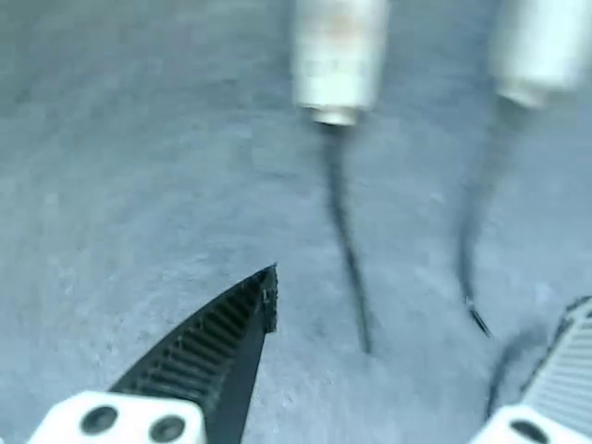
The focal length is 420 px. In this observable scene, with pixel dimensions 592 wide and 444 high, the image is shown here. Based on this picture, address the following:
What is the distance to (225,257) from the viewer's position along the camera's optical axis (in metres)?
0.239

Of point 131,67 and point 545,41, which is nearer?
point 545,41

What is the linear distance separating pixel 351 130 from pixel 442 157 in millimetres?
46

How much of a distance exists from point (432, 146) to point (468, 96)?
2.7 centimetres

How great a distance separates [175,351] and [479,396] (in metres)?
0.217

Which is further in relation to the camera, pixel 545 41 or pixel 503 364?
pixel 503 364

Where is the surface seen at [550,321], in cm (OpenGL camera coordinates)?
(13.8, -5.2, -22.6)

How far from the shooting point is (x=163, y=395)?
3.29 inches

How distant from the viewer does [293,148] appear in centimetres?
21.2

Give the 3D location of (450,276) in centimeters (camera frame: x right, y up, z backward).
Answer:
(8.4, -2.7, -22.3)

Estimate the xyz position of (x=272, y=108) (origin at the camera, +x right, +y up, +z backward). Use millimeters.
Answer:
(-11, 57, -207)

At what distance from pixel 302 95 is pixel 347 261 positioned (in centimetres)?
9.0

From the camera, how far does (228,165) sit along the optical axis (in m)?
0.220

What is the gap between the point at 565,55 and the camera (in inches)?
6.34

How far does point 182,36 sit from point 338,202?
0.363ft

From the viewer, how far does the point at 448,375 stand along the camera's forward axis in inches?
9.63

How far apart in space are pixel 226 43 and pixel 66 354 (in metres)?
0.223

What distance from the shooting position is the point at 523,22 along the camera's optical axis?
0.158 meters

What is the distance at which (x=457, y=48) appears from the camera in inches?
7.37

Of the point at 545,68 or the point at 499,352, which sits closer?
the point at 545,68

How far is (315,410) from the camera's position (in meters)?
0.265
